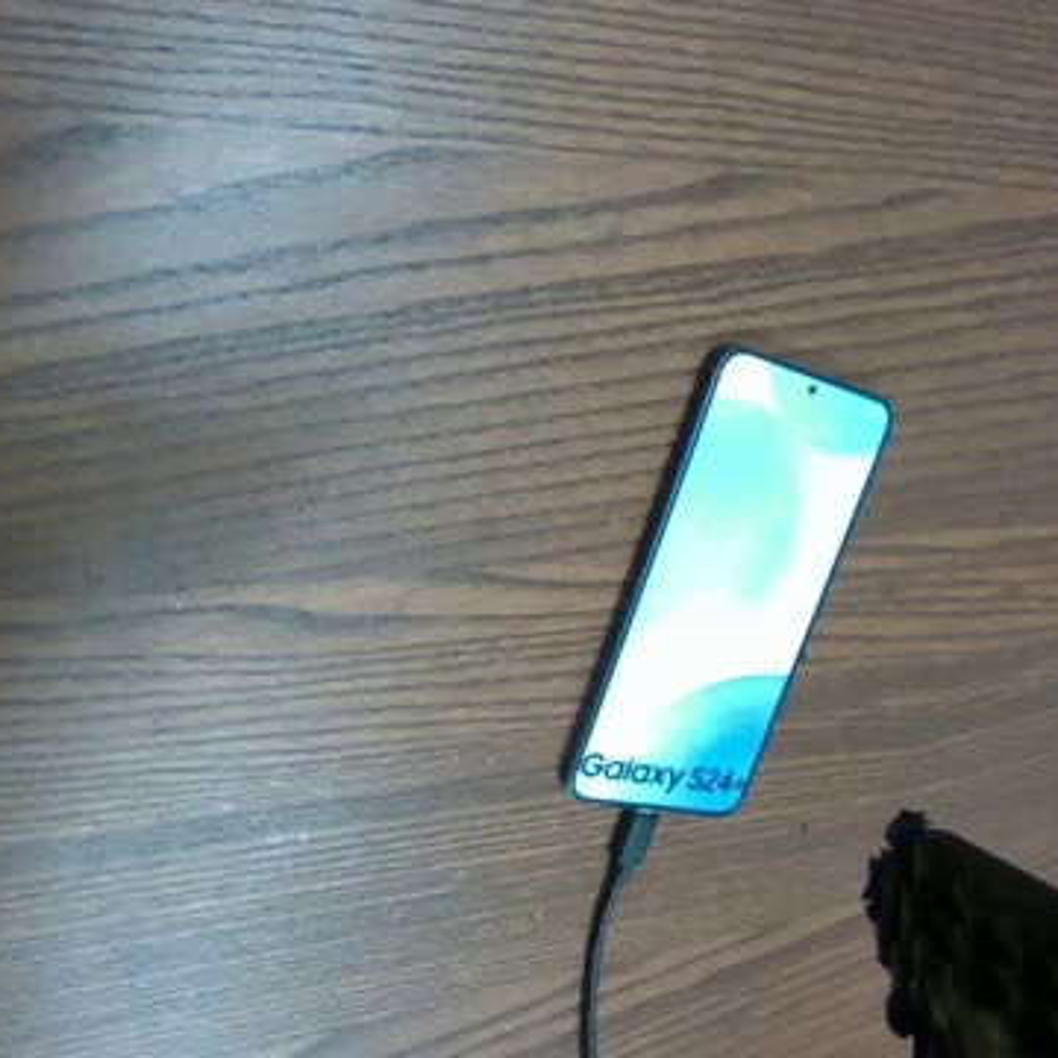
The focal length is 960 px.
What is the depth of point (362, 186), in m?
0.25
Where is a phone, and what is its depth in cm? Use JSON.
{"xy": [783, 430], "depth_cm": 30.8}
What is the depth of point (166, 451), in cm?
25.1
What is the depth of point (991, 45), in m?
0.30
